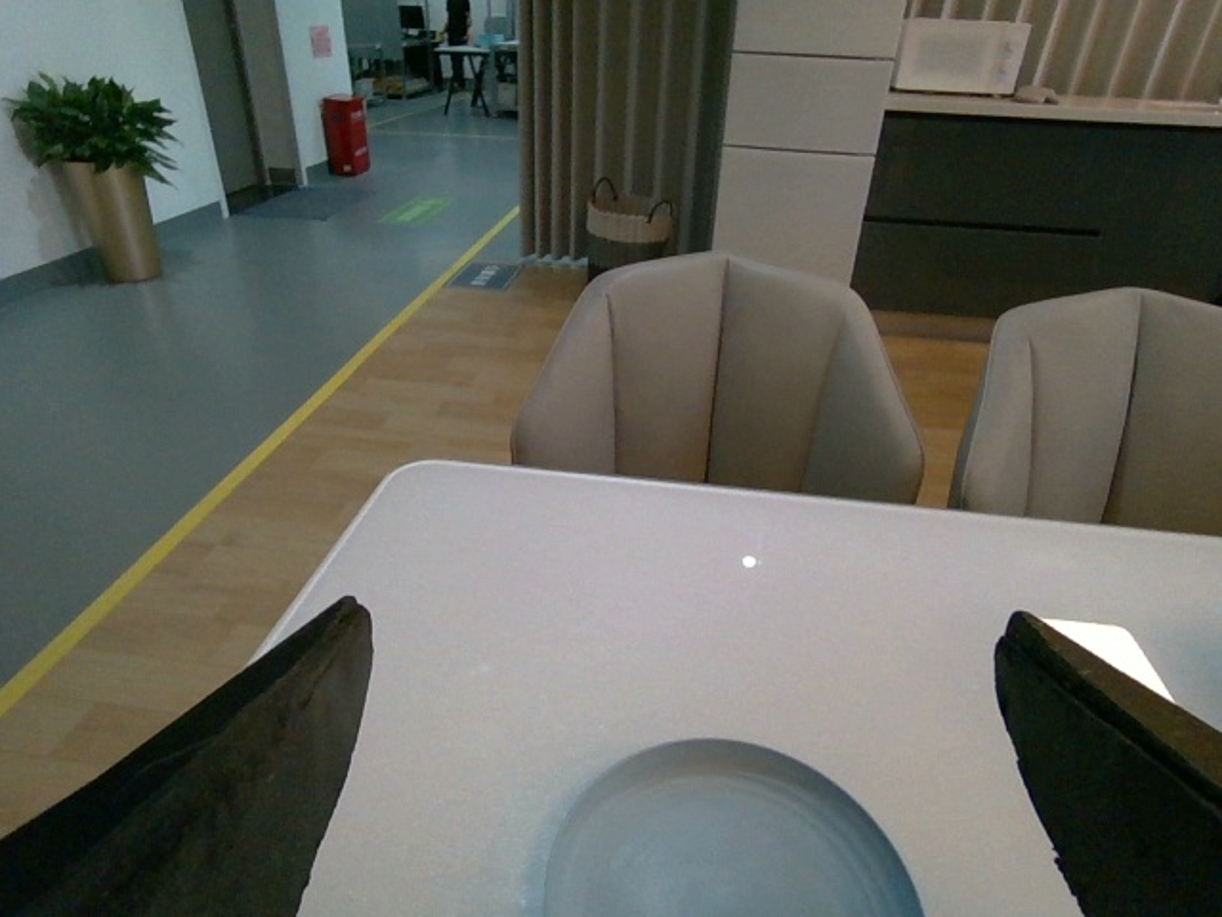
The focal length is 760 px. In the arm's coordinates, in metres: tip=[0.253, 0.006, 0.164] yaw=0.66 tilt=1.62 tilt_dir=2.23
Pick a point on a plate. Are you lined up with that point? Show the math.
Plate: at (736, 841)
Spot straight below the gripper: below the image
Offset right in the image ≈ 0.078 m
Offset up in the image ≈ 0.209 m
Image right, in the arm's axes = (cos(yaw), sin(yaw)) = (cos(0.66), sin(0.66)) = (0.790, 0.613)
Image up, in the arm's axes = (-sin(yaw), cos(yaw)) = (-0.613, 0.790)
Move = offset right × image right + offset up × image up = 0.078 × (0.790, 0.613) + 0.209 × (-0.613, 0.790) = (-0.066, 0.213) m
New position = tip + move = (0.253, 0.006) + (-0.066, 0.213) = (0.187, 0.219) m
Distance to move = √((-0.066)² + 0.213²) = 0.223 m
Lined up (within 0.02 m)? 0.223 ≥ 0.02, so no
